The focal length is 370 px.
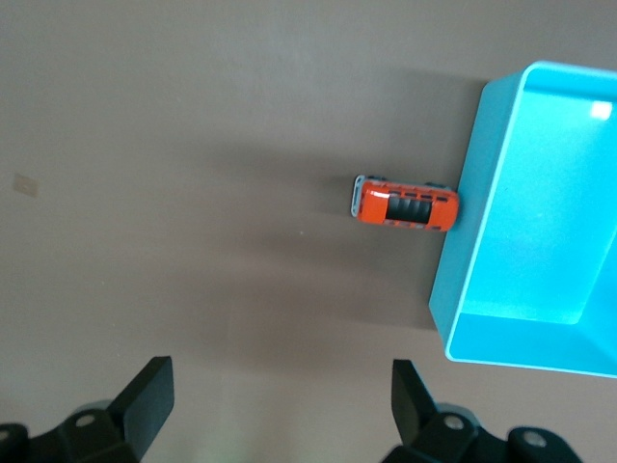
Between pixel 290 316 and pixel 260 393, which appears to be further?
pixel 260 393

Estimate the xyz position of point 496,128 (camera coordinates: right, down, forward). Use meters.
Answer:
(0.190, -0.107, 0.380)

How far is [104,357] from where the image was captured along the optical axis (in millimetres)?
546

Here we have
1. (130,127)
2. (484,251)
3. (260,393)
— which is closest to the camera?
(130,127)

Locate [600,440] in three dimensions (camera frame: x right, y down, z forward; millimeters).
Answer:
(465, 333, 596)

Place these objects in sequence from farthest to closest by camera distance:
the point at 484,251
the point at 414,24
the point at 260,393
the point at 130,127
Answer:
the point at 260,393 > the point at 484,251 > the point at 130,127 > the point at 414,24

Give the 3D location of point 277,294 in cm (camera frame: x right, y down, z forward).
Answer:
(-4.7, 8.5, 51.4)

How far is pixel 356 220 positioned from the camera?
483 mm

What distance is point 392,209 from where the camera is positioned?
423mm

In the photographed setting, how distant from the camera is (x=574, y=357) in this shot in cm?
45.5

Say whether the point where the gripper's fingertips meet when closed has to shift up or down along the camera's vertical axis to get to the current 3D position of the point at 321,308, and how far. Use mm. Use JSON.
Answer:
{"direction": "down", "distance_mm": 45}

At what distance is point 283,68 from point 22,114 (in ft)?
1.039

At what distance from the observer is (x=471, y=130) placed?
44.9 cm

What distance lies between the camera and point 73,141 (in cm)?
45.1

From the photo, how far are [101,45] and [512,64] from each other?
469 mm

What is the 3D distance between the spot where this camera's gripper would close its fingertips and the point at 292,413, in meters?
0.470

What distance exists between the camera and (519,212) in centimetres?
47.9

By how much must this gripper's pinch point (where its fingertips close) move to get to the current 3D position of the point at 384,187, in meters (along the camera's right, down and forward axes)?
(0.094, -0.111, 0.260)

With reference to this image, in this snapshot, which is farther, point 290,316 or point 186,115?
point 290,316

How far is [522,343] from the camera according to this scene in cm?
47.1

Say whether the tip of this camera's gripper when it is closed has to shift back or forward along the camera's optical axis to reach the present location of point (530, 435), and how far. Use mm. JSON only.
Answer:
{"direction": "back", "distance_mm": 67}

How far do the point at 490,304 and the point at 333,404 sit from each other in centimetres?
27.8

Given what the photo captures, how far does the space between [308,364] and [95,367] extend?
0.318m

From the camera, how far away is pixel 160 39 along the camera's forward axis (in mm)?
416

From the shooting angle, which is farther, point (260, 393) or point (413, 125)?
point (260, 393)

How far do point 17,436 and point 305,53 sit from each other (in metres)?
0.418

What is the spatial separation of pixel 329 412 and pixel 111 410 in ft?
1.711
